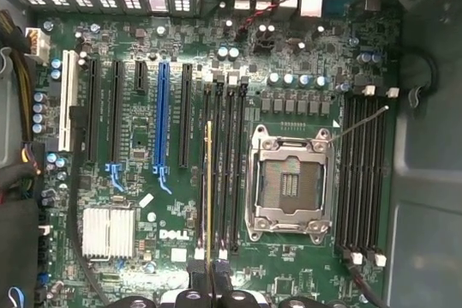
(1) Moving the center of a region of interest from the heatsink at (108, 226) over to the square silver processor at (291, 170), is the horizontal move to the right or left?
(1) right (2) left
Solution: 1
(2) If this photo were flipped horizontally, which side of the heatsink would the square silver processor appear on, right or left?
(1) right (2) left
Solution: 2
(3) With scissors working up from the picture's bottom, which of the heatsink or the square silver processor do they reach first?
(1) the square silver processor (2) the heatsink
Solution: 2
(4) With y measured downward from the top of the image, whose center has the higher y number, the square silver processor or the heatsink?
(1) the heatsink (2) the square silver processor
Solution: 1
